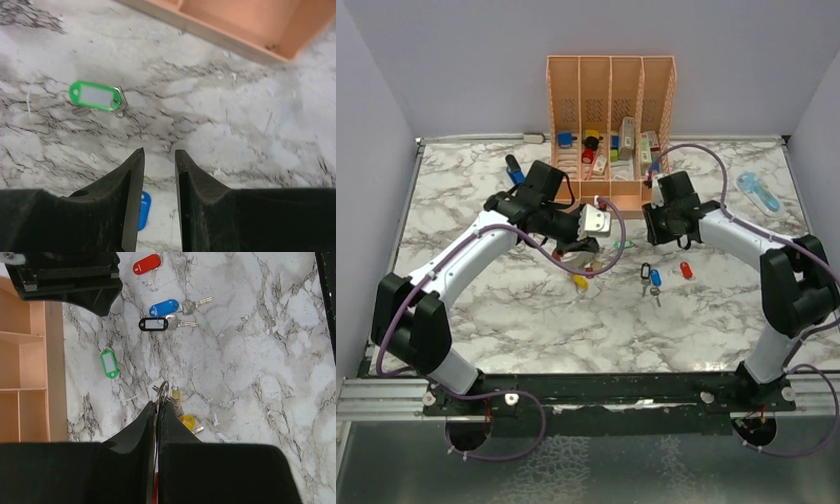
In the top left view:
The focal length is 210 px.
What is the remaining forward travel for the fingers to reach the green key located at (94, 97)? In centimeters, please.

6.0

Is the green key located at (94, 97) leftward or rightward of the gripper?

left

